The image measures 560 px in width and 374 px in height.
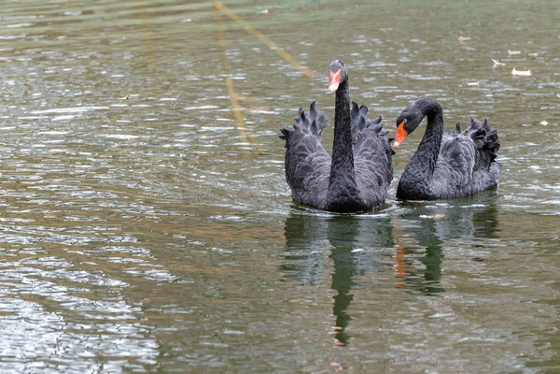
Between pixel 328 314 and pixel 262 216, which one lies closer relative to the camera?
pixel 328 314

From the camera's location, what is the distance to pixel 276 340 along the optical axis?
10.9m

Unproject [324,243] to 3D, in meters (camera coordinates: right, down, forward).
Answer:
(0.34, 0.43, 14.82)

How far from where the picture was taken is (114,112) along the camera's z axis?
2430 cm

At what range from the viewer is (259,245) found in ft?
48.2

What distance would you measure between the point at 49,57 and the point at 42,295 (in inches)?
769

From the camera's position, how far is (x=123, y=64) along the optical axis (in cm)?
3078

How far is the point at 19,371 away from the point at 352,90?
608 inches

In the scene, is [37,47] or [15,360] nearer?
[15,360]

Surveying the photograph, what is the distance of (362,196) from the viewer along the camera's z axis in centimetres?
1658

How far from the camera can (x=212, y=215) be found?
53.3 ft

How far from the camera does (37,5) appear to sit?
4397 centimetres

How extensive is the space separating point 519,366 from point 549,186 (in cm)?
743

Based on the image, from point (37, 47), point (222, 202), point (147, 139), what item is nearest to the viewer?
point (222, 202)

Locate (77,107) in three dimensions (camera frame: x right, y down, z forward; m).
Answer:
(-2.60, -1.02, 24.95)

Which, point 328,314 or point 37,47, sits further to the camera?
point 37,47

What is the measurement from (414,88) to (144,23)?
1866 centimetres

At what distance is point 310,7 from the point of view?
42031 mm

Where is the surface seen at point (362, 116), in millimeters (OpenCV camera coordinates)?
(810, -691, 19094)

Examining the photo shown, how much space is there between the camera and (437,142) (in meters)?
18.0

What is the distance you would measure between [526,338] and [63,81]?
18.0 m

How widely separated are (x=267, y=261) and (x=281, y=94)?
11.7m

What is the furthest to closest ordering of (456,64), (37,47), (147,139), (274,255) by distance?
(37,47), (456,64), (147,139), (274,255)
